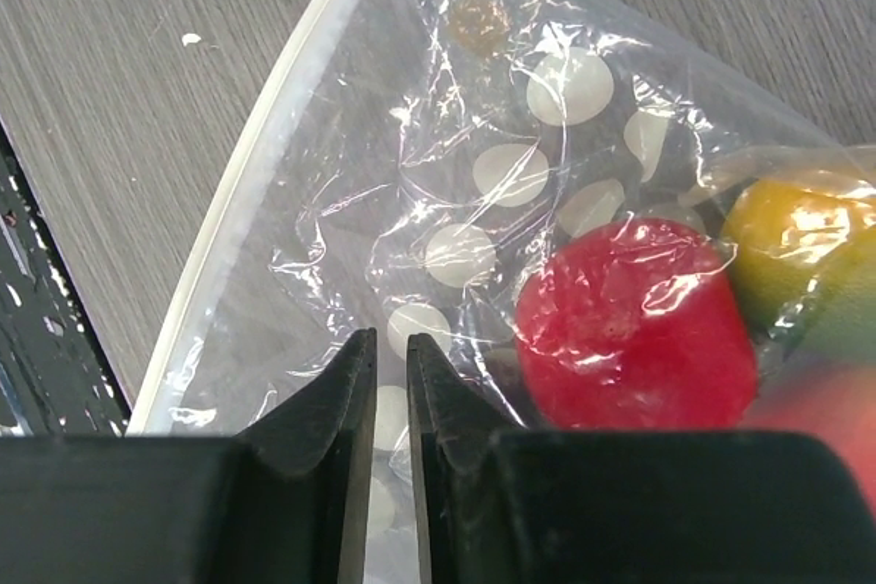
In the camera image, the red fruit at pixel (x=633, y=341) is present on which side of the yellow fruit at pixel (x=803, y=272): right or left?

Left

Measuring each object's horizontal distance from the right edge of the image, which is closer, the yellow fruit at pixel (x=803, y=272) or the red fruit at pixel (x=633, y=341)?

The yellow fruit

